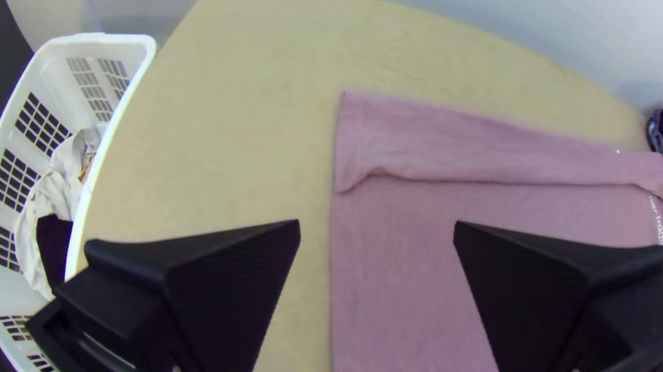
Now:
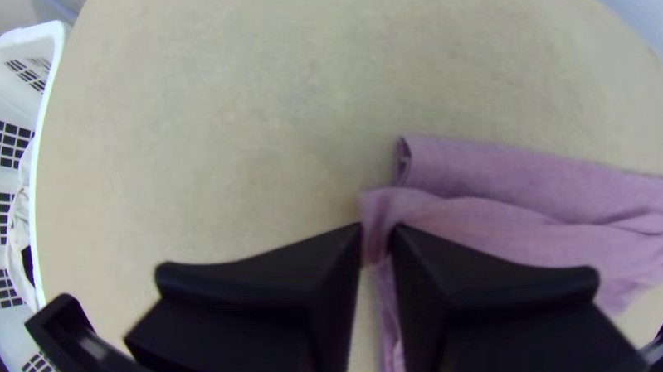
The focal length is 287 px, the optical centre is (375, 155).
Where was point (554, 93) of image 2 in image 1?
[449, 85]
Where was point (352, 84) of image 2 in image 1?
[332, 78]
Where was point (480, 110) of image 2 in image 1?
[398, 91]
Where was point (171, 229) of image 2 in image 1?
[232, 134]
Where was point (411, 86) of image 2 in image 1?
[360, 79]
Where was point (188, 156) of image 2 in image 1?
[250, 101]
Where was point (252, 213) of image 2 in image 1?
[280, 126]
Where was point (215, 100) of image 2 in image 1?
[266, 80]
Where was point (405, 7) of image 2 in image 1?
[359, 48]
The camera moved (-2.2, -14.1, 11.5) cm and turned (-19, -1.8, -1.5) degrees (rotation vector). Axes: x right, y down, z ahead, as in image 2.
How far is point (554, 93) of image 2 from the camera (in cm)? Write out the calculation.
Match in image 1: (449, 85)
Lens distortion: too large to triangulate
Depth by eye ≈ 16.7 cm
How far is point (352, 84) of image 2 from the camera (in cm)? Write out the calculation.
Match in image 1: (332, 78)
Lens distortion: small
With the camera's turn undone = (332, 78) rotated by (19, 1.8, 1.5) degrees = (339, -39)
Parallax in y = -39 - 84 = -123 px
Pixels from centre = -39 - 155 = -194 px
Depth = (focal length * move down - pixels from centre * move ahead) / parallax = (287 * (-14.1) - (-194) * 11.5) / (-123) = (-4046.7 - (-2231)) / (-123) = -1815.7 / (-123) = 14.8 cm
